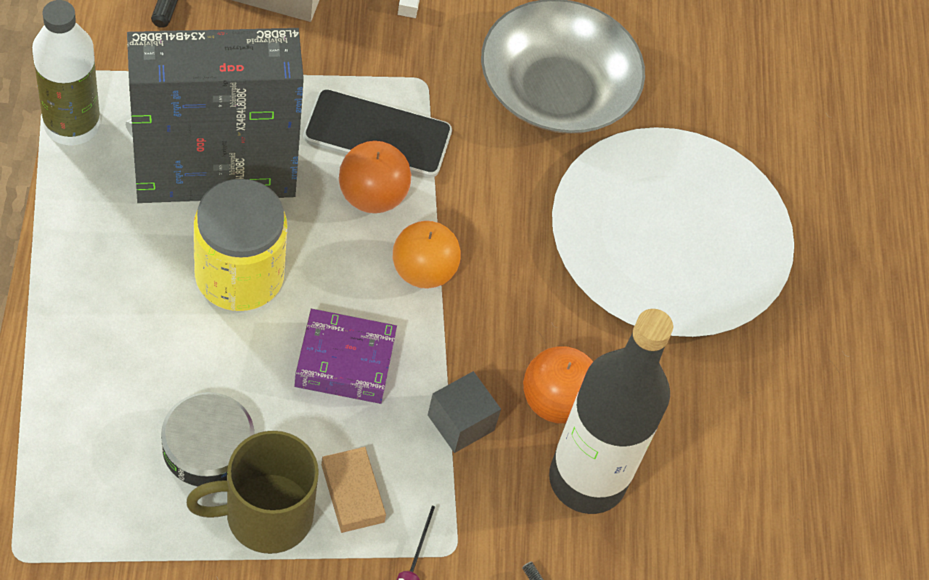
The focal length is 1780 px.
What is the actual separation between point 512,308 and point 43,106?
20.03 inches

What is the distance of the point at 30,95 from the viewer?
111.49 inches

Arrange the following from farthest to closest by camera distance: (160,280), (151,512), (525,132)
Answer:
(525,132) → (160,280) → (151,512)

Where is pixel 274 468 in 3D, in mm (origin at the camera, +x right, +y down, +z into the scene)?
(-175, 165, 1641)

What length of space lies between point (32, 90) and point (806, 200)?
1.43 m

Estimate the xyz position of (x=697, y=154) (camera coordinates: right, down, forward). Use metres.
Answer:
(0.247, -0.143, 1.888)

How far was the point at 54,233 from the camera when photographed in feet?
5.77

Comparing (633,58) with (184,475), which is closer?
(184,475)

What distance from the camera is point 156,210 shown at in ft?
5.86

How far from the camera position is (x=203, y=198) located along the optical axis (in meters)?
1.67

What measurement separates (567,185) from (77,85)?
50.4 cm

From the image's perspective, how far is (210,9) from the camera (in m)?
1.92

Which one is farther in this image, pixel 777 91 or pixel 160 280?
pixel 777 91

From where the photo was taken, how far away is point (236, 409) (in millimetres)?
1648

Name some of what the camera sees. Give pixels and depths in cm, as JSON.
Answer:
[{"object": "box", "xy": [353, 489], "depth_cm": 163.7}, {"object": "cube", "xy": [464, 412], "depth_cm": 166.2}]

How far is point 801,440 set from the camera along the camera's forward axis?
1.74 metres

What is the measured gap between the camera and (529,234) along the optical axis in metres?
1.83

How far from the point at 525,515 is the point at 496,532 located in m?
0.03
